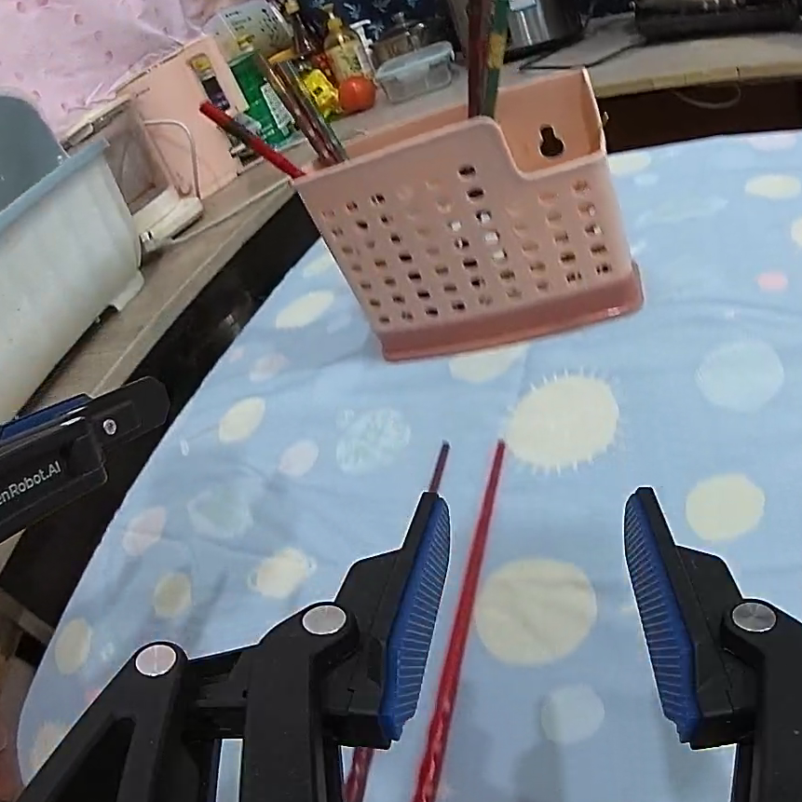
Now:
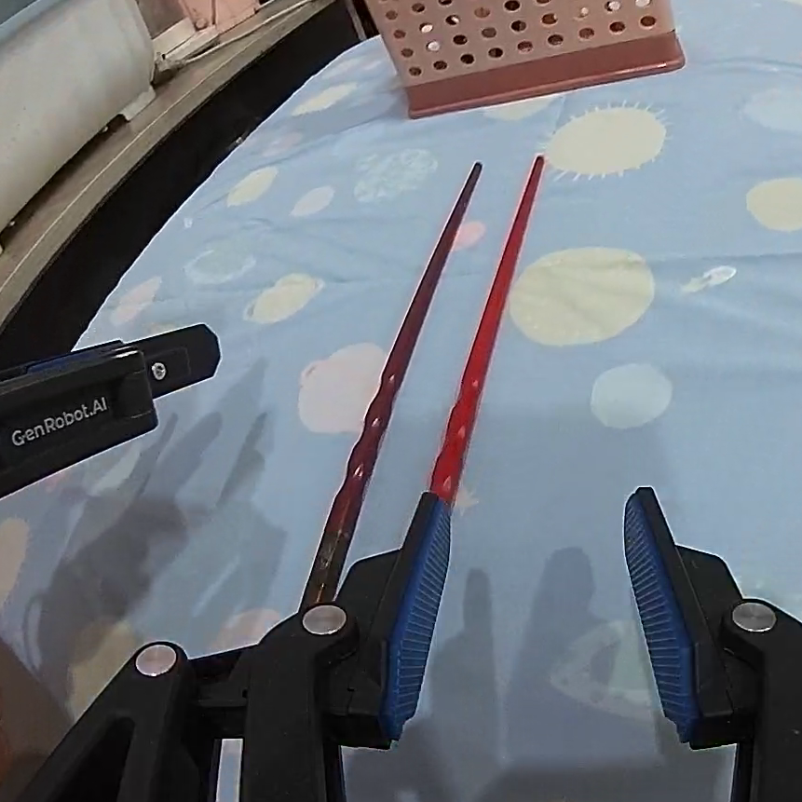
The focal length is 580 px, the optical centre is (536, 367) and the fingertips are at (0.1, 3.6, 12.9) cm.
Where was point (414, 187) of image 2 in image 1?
[389, 460]
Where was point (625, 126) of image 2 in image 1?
[581, 402]
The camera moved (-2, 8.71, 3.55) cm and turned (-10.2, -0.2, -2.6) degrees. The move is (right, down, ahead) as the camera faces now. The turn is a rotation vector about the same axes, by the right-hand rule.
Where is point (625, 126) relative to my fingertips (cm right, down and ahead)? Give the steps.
Same point in image 1: (581, 402)
Lens distortion: too large to triangulate
Depth: about 27.7 cm
Right of the camera: about 4.6 cm
Down from the camera: about -12.4 cm
Offset = (right, down, depth) - fingertips = (4.6, -12.4, 27.7) - (0.1, 3.6, 12.9) = (4.5, -16.0, 14.8) cm
Between the fingers? no
